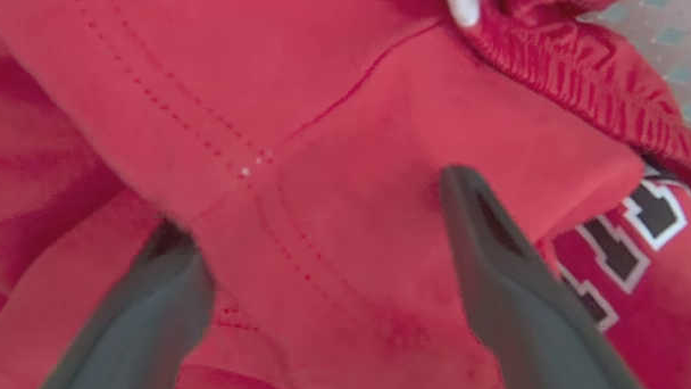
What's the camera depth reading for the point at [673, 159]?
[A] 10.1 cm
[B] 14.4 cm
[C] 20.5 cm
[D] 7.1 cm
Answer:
B
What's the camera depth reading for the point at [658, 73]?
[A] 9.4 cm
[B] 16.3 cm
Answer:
B
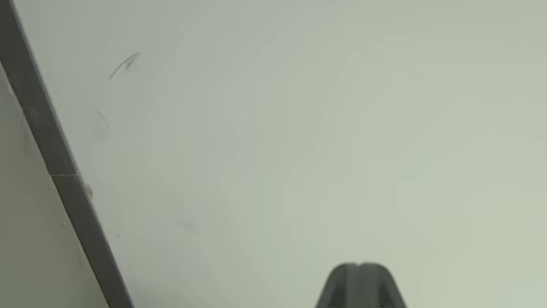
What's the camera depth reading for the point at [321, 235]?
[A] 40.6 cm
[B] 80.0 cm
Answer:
B
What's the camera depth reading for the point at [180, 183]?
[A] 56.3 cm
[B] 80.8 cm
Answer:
B
